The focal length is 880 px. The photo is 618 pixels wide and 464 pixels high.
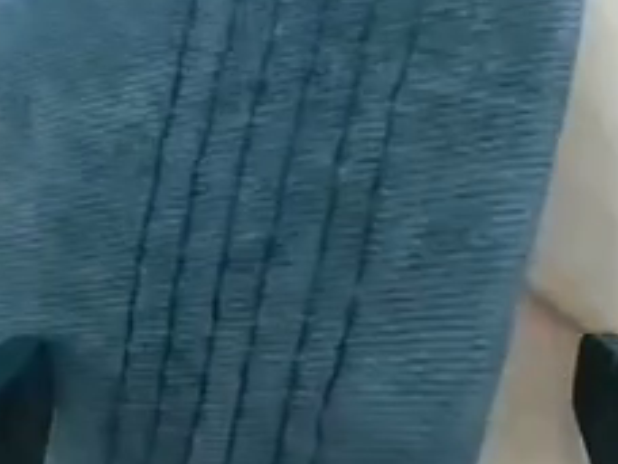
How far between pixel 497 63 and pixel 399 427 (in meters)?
0.043

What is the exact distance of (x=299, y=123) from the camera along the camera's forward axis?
0.102 m

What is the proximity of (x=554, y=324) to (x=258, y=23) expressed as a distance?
0.054m

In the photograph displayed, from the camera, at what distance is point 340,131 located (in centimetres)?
10.1

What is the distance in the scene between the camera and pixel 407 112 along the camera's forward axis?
0.099 m

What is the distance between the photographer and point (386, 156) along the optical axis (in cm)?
10.0

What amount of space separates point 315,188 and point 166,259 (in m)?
0.021

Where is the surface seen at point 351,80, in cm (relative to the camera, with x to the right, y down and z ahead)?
(0.5, -1.7, 10.0)

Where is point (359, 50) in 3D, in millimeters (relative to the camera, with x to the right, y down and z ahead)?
(5, -20, 99)

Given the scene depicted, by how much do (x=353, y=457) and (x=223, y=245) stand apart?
30 mm

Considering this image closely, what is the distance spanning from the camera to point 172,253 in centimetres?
10.9

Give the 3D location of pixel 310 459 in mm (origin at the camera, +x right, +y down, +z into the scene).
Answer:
(0, 28, 109)

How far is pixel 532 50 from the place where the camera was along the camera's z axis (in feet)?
0.317

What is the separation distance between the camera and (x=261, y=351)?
0.108 metres

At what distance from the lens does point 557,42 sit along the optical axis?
0.096 m

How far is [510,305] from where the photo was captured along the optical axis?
0.326ft
